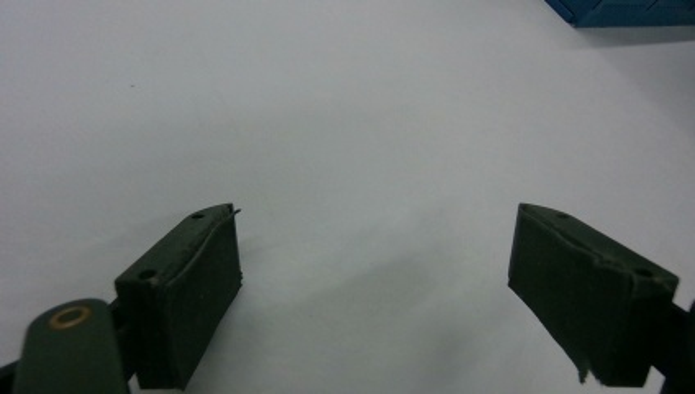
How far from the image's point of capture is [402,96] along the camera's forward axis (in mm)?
168

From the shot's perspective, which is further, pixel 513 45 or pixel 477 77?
pixel 513 45

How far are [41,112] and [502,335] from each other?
0.537ft

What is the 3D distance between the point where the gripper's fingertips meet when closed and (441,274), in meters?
0.03

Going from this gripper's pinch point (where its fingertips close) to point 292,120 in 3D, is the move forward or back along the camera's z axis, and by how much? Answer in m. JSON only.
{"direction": "forward", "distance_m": 0.025}

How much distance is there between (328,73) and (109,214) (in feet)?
0.34

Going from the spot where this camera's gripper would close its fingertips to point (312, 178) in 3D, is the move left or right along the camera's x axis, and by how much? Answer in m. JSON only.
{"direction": "left", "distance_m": 0.022}

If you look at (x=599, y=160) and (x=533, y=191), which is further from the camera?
(x=599, y=160)

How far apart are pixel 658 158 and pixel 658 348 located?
21.3 centimetres

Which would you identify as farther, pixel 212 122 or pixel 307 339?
pixel 212 122

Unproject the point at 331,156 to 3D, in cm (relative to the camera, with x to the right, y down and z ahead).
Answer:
(-0.6, -1.5, 13.6)

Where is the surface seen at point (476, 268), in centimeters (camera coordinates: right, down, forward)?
(4.7, 2.6, 12.9)

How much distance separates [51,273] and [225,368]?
0.163 ft

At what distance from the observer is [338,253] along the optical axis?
11.5 centimetres

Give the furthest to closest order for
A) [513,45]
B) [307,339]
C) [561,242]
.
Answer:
[513,45], [307,339], [561,242]

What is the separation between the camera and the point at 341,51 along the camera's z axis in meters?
0.17

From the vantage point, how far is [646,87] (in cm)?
26.1

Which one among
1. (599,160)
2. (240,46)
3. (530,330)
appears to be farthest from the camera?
(599,160)

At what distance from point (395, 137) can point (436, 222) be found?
4.1 cm

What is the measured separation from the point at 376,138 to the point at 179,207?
79mm

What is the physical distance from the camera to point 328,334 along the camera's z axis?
0.332 feet

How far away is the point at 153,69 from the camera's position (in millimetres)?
131

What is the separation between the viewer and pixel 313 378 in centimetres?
9.4

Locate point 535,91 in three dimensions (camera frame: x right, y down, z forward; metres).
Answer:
(0.111, -0.063, 0.209)

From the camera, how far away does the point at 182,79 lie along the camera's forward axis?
5.22 inches

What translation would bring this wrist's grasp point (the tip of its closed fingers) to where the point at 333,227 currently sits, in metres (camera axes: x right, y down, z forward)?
(-0.014, 0.003, 0.006)

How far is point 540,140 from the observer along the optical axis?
0.18 m
